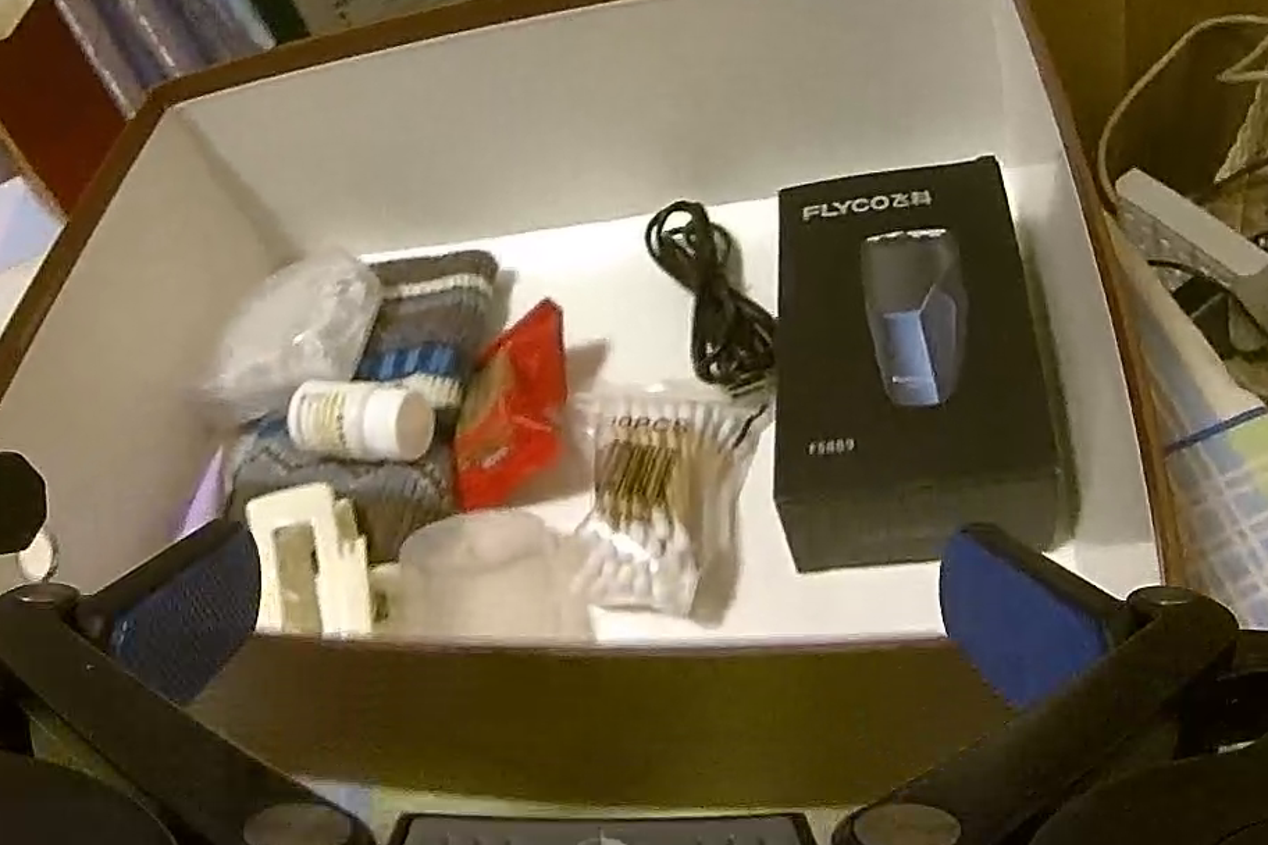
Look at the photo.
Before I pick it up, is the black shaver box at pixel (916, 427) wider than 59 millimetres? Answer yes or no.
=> yes
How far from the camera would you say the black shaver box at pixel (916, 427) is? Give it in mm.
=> approximately 275 millimetres
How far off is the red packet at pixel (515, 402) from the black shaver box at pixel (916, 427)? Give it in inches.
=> approximately 5.4 inches
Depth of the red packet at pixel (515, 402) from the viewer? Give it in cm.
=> approximately 34.7 centimetres
